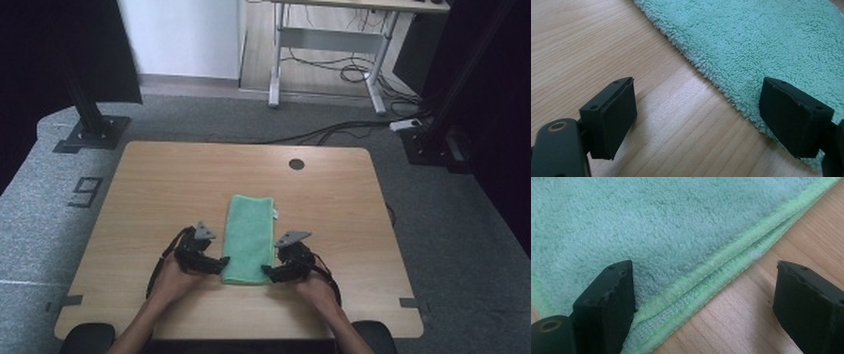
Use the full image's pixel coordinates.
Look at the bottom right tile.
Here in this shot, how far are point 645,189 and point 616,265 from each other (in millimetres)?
45

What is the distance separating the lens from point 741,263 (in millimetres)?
98

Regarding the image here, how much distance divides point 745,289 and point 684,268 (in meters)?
0.035

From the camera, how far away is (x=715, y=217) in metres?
0.101

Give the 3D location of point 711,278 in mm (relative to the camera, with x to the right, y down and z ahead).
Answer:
(10, 5, 94)

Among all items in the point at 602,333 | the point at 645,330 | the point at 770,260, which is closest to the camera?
the point at 602,333

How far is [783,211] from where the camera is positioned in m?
0.107

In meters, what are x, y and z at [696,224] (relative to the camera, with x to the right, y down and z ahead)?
(0.004, -0.018, 0.100)

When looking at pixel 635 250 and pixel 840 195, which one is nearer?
pixel 635 250

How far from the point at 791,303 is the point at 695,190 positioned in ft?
0.212

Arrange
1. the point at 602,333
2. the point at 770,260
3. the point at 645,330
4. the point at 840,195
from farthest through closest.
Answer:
the point at 840,195 → the point at 770,260 → the point at 645,330 → the point at 602,333

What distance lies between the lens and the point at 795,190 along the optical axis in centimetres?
12.1

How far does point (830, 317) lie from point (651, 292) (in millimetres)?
59

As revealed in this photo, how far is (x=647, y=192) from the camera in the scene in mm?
110

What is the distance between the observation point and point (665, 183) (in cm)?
11.2

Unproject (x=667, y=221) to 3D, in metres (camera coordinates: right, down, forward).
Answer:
(-0.009, -0.019, 0.101)

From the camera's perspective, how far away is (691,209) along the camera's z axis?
0.338 ft

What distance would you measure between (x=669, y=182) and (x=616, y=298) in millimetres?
66

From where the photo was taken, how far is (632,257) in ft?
0.312

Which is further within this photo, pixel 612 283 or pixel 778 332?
pixel 778 332

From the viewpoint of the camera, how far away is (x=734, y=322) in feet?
0.341

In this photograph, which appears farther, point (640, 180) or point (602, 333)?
point (640, 180)

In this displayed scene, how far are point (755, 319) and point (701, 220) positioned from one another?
5.0 centimetres
